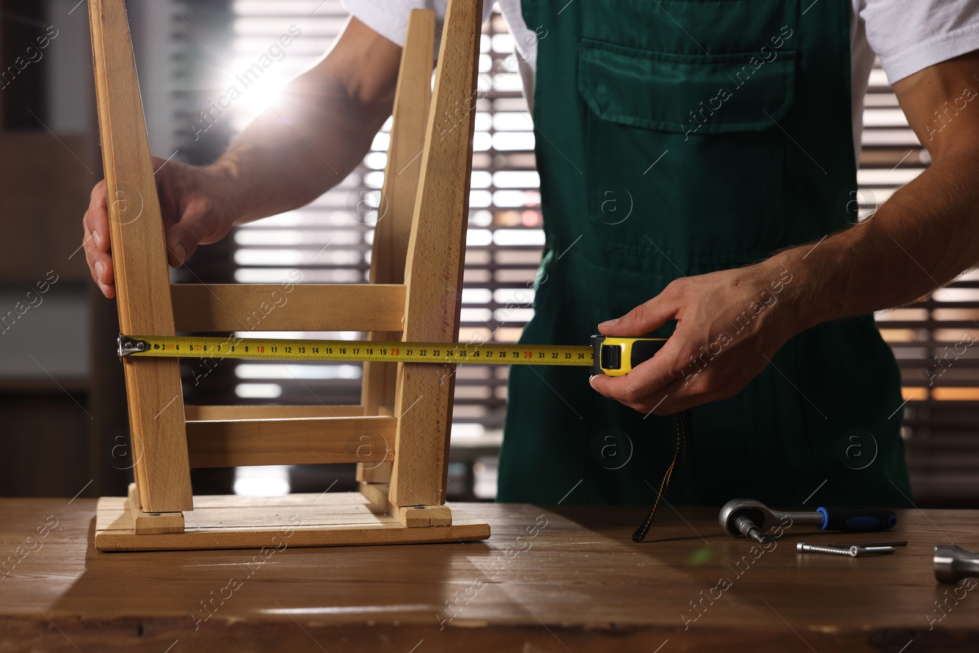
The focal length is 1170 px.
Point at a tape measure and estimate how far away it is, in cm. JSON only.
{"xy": [424, 354], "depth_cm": 85.2}
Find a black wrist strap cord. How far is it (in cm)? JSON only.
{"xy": [669, 472], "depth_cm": 86.6}
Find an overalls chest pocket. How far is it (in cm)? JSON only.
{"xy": [688, 153], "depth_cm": 103.1}
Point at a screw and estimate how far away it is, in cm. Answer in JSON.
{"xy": [845, 550], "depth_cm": 81.6}
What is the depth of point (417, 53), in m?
0.963
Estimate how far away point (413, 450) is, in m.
0.860
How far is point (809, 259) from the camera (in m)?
0.856
